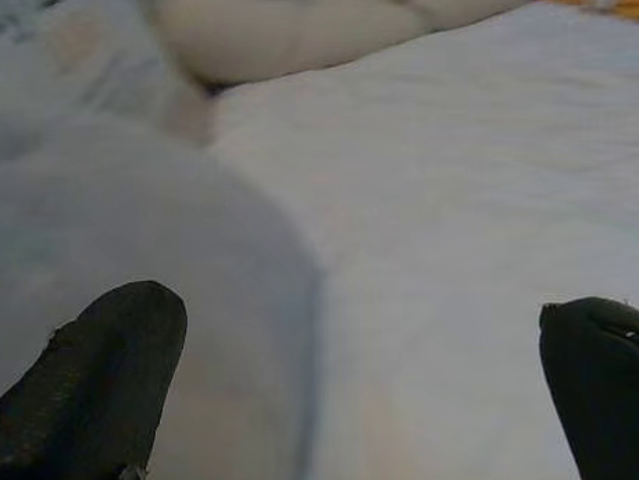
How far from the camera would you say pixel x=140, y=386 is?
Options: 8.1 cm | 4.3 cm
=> 8.1 cm
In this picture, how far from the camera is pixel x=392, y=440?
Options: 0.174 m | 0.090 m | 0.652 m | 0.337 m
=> 0.337 m
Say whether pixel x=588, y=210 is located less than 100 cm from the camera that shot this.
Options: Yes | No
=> Yes
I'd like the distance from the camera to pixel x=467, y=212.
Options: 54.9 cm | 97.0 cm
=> 54.9 cm
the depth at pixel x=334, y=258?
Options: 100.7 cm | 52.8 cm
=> 52.8 cm
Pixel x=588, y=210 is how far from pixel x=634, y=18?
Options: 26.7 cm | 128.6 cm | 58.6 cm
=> 58.6 cm
